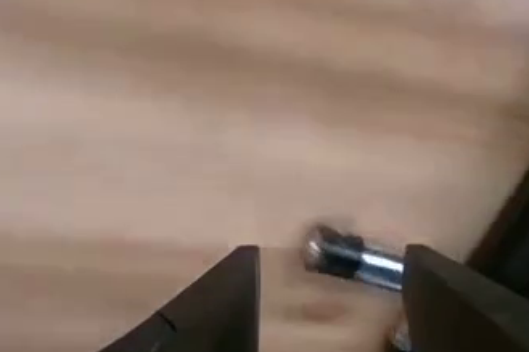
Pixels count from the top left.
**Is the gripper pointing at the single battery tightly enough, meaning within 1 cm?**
no

